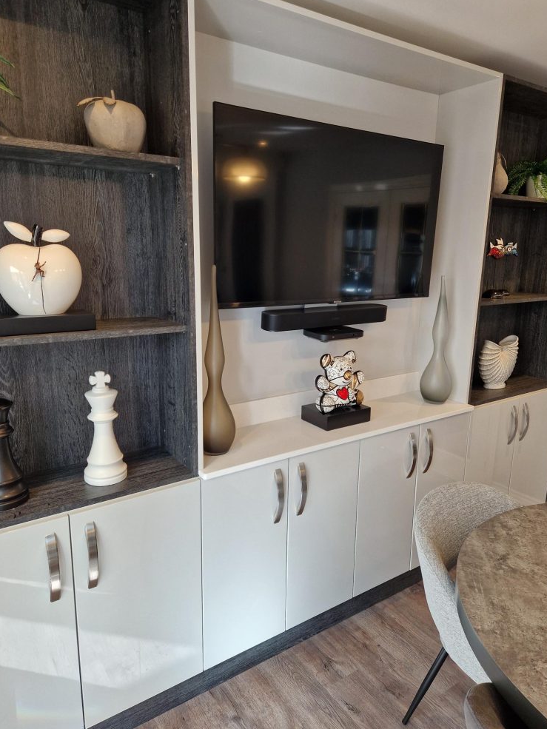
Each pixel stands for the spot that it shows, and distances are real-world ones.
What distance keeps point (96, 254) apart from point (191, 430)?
0.66 m

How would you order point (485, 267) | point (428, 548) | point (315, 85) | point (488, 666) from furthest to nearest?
1. point (485, 267)
2. point (315, 85)
3. point (428, 548)
4. point (488, 666)

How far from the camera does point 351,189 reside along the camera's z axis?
210 cm

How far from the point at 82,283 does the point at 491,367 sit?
2.07m

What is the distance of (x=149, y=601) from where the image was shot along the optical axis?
1653mm

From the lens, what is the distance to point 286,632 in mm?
2063

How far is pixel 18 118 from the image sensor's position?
4.95 ft

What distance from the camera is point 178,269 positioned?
1626 mm

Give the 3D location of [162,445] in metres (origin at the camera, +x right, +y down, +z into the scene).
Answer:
(-0.41, 0.30, 1.93)

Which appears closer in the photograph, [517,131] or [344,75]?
[344,75]

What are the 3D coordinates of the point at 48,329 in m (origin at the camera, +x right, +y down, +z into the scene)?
(-0.62, -0.10, 1.42)

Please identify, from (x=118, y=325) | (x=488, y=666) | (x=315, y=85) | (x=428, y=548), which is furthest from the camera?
(x=315, y=85)

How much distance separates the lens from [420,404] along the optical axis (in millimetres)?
2468

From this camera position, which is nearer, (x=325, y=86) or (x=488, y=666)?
(x=488, y=666)

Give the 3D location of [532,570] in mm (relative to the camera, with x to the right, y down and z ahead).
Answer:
(635, 504, 1277)

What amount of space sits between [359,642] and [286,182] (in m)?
1.85

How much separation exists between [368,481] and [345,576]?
41cm

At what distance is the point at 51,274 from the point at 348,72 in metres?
1.55

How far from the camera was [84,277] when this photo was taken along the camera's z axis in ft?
5.56

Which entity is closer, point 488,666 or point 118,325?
point 488,666

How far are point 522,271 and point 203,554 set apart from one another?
244cm

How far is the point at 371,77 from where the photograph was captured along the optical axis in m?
2.23

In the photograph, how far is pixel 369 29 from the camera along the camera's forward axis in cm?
194
